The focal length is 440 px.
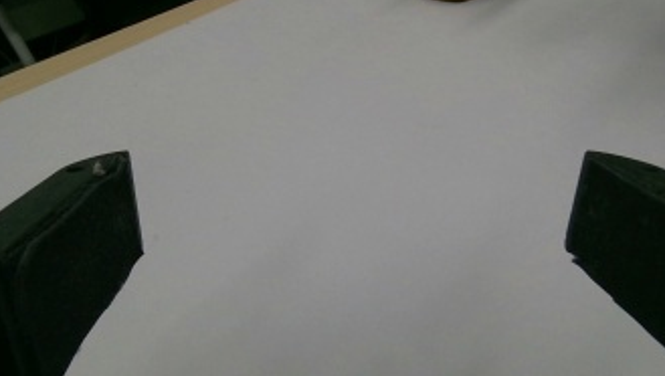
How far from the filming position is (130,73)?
358 millimetres

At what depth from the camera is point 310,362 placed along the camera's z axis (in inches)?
6.91

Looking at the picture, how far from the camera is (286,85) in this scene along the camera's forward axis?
323 mm

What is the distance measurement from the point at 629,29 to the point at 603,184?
0.34 meters

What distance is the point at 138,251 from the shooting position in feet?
0.30

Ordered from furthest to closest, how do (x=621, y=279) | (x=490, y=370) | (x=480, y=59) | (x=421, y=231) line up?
(x=480, y=59) → (x=421, y=231) → (x=490, y=370) → (x=621, y=279)

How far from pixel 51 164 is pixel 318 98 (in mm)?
181

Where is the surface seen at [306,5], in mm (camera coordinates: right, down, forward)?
(-26, -181, 425)

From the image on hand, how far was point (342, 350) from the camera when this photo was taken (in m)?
0.18

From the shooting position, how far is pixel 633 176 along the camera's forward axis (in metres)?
0.08

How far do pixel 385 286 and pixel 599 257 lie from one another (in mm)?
117

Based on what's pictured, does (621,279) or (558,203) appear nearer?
(621,279)

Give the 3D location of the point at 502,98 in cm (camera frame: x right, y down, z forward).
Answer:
(11.2, -6.0, 29.0)

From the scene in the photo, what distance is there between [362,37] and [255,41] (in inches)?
3.72

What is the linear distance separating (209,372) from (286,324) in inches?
1.38

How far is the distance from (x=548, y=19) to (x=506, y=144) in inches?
6.94

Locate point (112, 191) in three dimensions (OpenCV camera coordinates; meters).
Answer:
(-0.041, 0.001, 0.080)

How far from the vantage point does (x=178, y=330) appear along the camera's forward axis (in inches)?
7.45

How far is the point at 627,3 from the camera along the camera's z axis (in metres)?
0.37

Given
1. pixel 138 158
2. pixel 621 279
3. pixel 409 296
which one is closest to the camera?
pixel 621 279

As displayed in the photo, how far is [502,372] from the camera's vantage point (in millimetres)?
168

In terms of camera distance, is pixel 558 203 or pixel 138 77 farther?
pixel 138 77

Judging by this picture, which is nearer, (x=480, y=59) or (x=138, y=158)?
(x=138, y=158)
